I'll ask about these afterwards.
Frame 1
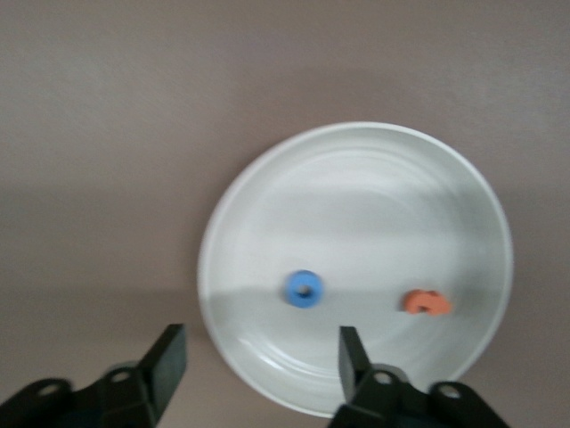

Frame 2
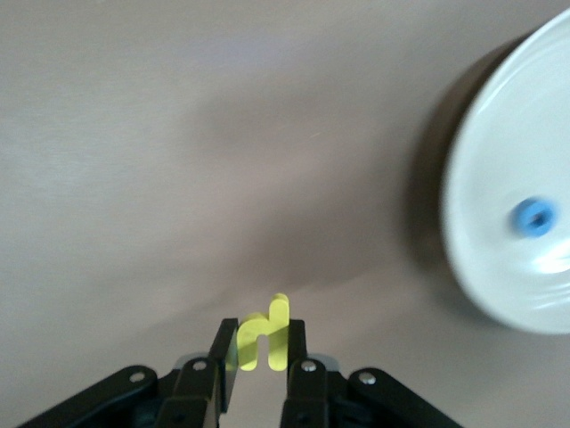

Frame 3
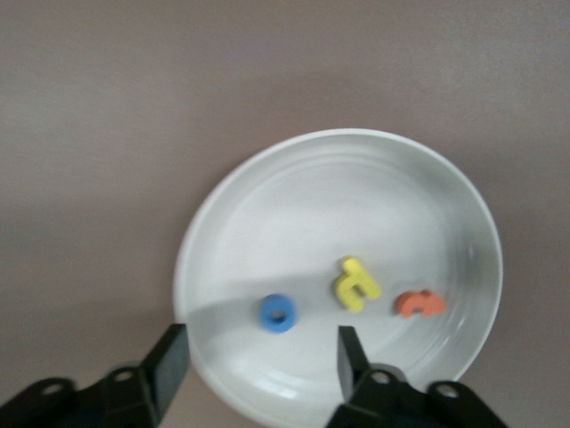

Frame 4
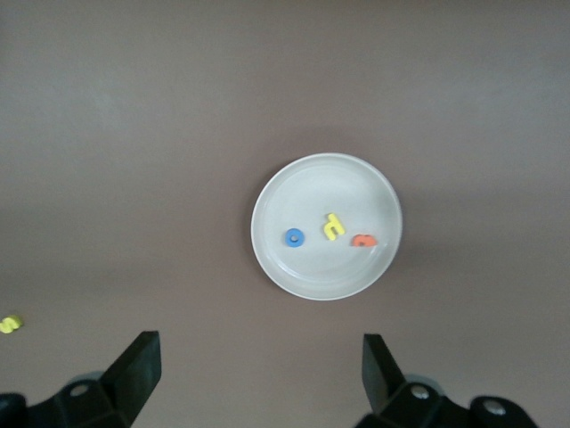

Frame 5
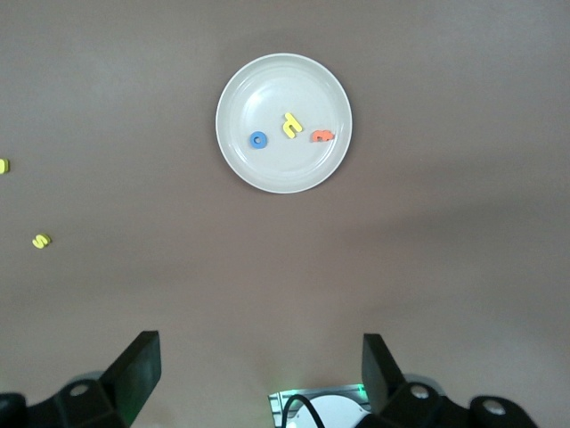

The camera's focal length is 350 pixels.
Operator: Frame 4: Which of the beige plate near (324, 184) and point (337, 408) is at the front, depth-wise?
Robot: The nearer one is the beige plate near (324, 184).
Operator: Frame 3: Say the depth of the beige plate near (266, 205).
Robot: Looks like 8.3 in.
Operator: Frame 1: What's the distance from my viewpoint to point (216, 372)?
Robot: Around 10.0 in.
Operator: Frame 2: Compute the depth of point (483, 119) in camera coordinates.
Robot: It's roughly 7.5 in from the lens.
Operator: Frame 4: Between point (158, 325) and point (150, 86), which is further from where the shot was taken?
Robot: Point (158, 325), by depth.
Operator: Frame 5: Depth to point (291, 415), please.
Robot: 27.1 in from the camera.
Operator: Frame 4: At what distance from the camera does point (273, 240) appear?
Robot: It's 18.3 in away.
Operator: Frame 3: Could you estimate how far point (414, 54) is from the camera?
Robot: Its depth is about 8.1 in.
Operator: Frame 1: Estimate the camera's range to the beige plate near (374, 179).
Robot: Close to 8.9 in.
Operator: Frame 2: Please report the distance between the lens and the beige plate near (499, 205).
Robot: I'd say 8.4 in.
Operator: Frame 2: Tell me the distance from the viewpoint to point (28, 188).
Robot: 7.1 in.
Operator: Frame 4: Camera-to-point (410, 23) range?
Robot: Roughly 16.8 in.
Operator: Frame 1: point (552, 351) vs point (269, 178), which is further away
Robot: Point (552, 351) is further away.
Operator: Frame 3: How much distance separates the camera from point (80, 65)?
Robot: Maybe 7.6 in.
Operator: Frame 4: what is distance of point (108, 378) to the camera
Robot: Close to 4.5 in.
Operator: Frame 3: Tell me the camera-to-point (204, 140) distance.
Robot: Point (204, 140) sits about 8.1 in away.
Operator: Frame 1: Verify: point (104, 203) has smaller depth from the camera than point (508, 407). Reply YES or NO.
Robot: YES
